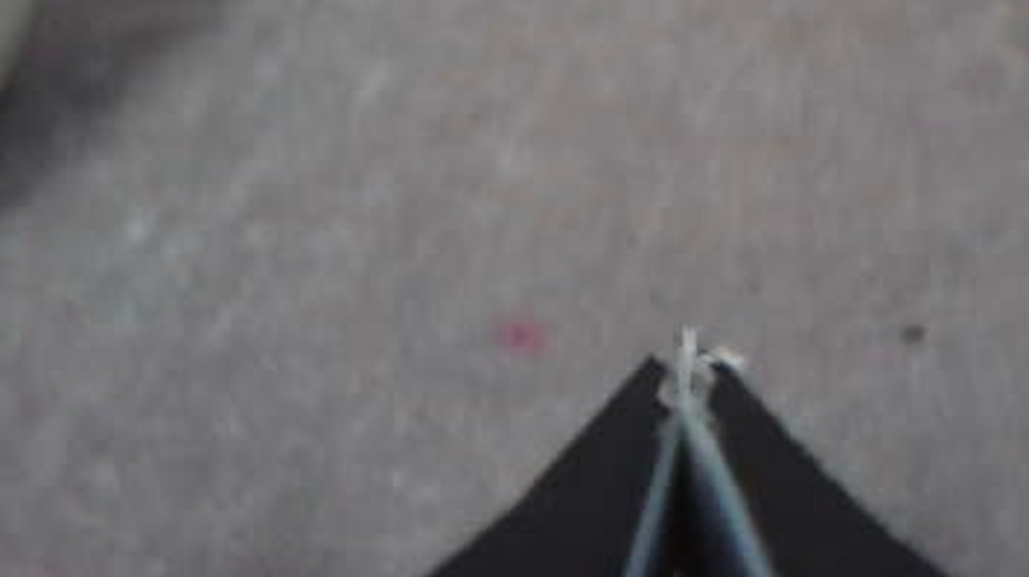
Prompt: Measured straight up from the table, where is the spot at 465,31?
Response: about 0 millimeters

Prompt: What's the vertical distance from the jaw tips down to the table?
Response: about 112 millimeters

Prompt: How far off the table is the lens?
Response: about 213 millimeters

